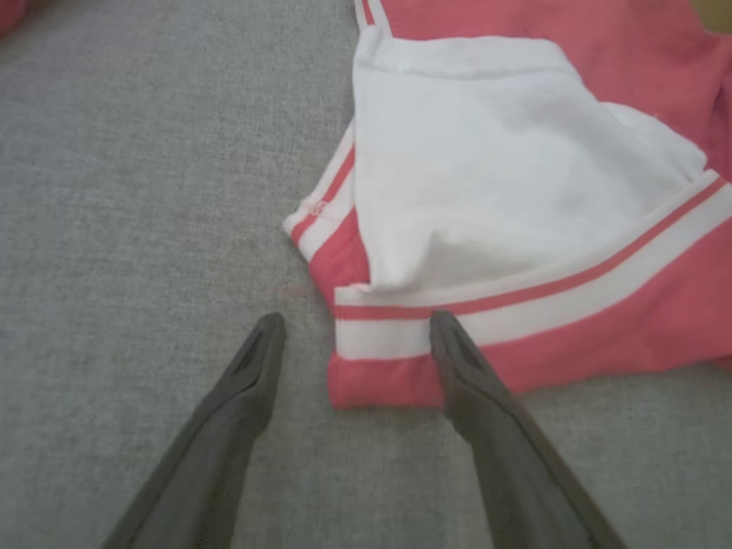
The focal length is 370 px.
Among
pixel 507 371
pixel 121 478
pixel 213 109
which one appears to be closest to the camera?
pixel 121 478

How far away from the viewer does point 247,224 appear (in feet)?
0.37

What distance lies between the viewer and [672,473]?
0.12 m

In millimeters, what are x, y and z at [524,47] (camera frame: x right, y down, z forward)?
(61, -88, 147)

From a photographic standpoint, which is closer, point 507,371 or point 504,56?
point 507,371

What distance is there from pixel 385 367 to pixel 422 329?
0.62 inches

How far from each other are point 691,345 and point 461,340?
0.08 meters

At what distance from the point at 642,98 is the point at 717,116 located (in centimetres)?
4.5

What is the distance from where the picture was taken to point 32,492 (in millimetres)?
76

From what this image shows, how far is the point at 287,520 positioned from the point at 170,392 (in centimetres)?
4.3

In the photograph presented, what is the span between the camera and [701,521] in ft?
0.38

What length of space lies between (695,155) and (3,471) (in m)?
0.23

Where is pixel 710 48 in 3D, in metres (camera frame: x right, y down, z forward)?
(0.202, -0.133, 0.216)

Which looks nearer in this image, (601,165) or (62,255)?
(62,255)

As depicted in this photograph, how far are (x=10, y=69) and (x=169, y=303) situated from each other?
10.4 cm

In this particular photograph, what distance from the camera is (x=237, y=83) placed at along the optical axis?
13.6cm

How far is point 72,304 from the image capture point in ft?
0.30

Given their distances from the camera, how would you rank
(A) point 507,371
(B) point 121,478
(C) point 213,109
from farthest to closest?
(C) point 213,109, (A) point 507,371, (B) point 121,478

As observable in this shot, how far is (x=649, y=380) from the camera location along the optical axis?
12.5 cm

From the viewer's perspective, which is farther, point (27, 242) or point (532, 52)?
point (532, 52)

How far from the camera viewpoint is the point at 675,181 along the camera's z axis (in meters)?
0.13

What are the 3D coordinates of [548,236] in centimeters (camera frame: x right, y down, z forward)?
(5.8, -1.2, 12.0)

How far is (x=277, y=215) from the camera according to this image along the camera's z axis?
0.12m
